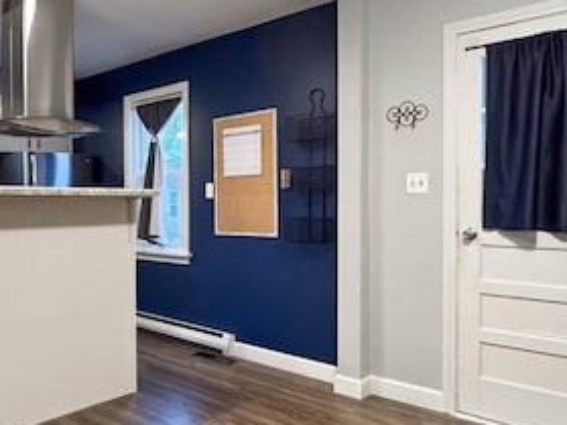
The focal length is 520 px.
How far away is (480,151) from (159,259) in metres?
2.89

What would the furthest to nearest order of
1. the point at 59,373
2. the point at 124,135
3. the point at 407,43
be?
the point at 124,135
the point at 407,43
the point at 59,373

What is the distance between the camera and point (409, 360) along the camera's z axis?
334cm

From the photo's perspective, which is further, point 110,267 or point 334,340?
point 334,340

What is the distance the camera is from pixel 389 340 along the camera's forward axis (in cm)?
341

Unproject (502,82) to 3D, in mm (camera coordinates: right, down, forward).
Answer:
(1114, -693, 3010)

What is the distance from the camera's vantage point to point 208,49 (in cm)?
430

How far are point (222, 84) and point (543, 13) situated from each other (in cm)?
223

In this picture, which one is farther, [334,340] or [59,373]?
[334,340]

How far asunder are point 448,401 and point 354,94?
6.23ft

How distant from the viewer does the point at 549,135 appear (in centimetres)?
289

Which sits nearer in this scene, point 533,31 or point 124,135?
point 533,31

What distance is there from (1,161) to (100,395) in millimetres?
2925

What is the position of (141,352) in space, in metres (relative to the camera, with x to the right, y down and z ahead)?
(-1.18, 1.13, 4.04)

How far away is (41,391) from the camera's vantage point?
2.64m

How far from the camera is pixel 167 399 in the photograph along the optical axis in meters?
3.09

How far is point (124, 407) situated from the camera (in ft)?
9.58

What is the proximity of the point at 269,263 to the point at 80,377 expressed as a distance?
1.64 m

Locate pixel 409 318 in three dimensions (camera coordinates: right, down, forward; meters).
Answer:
(0.71, 0.64, 3.34)

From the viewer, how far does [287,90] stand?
12.7 feet

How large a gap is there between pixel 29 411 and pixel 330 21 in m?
3.07

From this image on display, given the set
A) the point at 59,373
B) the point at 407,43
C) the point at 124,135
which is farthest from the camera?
the point at 124,135

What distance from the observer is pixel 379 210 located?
345 centimetres
